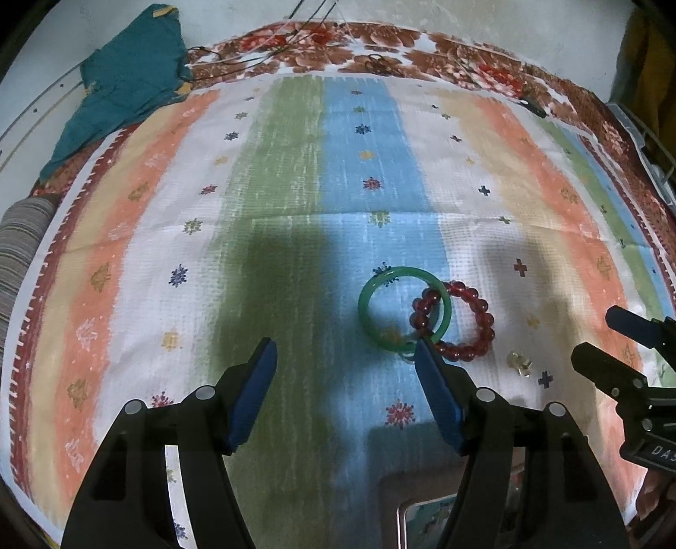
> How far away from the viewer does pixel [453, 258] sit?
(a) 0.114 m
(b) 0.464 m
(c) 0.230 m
c
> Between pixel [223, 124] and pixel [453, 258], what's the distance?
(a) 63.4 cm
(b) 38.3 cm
b
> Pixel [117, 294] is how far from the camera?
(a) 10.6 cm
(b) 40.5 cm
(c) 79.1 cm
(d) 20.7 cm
d
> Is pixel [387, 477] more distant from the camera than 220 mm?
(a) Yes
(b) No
b
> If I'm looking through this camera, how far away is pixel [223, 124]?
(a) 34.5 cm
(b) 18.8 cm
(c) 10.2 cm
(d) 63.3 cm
a
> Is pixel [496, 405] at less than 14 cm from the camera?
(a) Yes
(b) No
a
